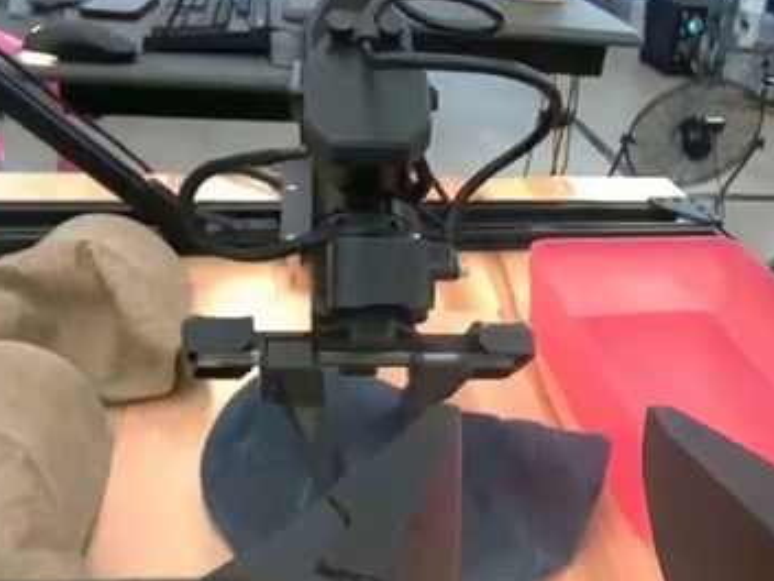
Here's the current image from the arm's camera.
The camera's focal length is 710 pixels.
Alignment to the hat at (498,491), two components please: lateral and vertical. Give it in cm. 0.8 to the left and 17.8 down
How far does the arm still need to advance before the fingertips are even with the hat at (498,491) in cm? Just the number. 24.3
